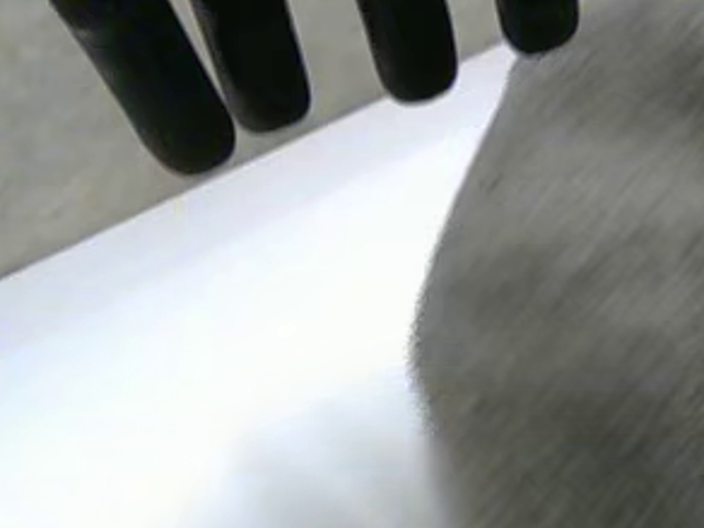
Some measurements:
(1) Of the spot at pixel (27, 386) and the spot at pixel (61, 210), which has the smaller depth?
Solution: the spot at pixel (27, 386)
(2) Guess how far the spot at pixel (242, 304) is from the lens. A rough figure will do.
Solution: approximately 18 inches
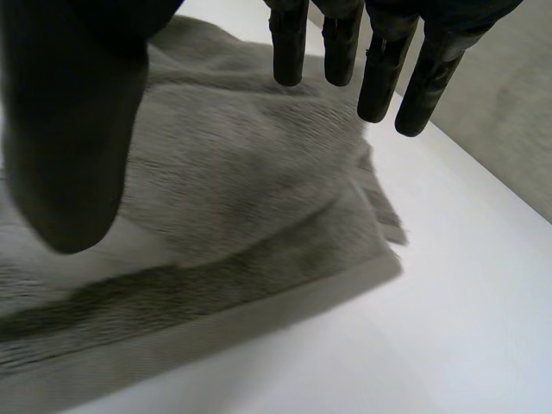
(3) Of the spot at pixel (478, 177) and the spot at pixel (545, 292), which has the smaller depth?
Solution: the spot at pixel (545, 292)
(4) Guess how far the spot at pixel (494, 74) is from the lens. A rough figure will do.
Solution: approximately 24 inches
